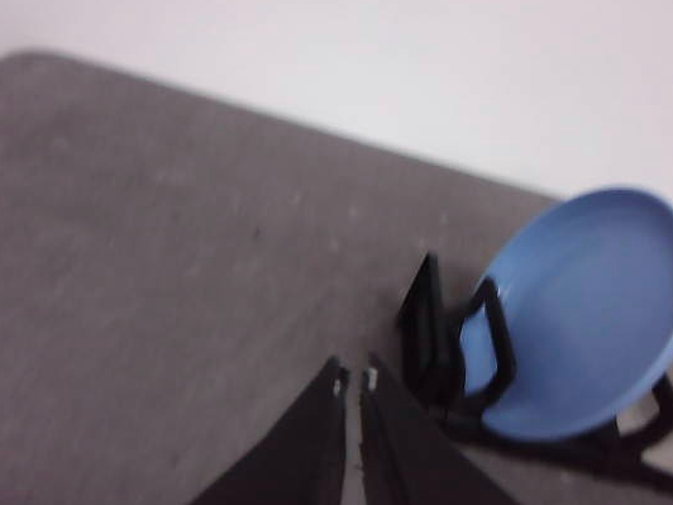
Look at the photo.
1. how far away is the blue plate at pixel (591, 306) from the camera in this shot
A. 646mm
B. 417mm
B.
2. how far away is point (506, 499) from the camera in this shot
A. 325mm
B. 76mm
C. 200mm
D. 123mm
B.
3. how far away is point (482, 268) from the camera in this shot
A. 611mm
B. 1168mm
A.
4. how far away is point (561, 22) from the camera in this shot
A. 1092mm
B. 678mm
B.
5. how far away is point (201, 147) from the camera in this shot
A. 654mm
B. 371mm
A.
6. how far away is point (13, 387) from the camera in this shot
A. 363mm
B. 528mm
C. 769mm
A.
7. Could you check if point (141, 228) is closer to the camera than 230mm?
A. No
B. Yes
A.
